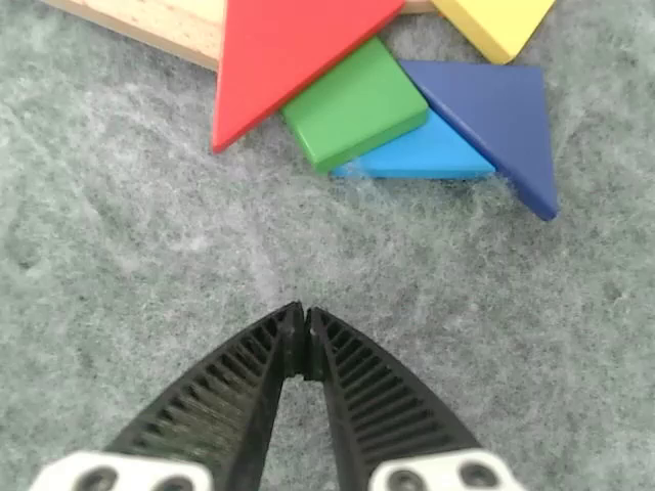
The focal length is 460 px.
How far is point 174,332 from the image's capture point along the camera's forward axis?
5.27 inches

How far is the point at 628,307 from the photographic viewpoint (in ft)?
0.475

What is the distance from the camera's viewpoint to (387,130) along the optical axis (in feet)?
0.439

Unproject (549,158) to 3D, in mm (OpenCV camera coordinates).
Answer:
(68, -25, 139)

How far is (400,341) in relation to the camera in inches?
5.50

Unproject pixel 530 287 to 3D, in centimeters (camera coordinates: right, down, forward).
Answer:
(6.4, 1.5, 14.3)

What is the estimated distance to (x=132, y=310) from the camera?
0.133m

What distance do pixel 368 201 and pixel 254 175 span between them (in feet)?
0.116

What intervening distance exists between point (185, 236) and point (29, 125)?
54 mm

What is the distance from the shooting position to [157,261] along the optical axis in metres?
0.135

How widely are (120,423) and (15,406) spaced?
29 mm

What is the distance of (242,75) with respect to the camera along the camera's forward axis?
128mm

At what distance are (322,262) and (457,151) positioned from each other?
0.170 feet

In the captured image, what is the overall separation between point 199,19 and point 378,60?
54 millimetres

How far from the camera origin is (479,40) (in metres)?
0.144

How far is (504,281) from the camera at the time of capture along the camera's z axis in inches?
5.61

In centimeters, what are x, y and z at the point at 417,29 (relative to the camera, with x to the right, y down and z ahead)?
(2.9, -6.6, 14.5)
